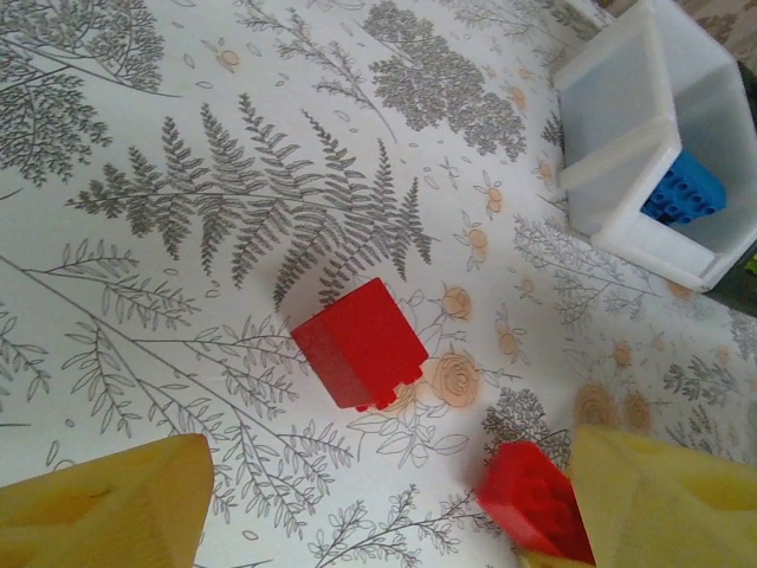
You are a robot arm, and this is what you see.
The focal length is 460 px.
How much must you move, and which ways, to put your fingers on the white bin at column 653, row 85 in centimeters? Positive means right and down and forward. 15.7, -6.0, 22.5
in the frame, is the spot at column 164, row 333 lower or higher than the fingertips Higher
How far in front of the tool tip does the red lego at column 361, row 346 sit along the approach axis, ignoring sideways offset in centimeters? 7.4
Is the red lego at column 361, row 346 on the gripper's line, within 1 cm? Nope
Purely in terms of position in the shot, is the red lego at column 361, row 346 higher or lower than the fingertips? Higher
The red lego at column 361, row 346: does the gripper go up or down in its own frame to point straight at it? down
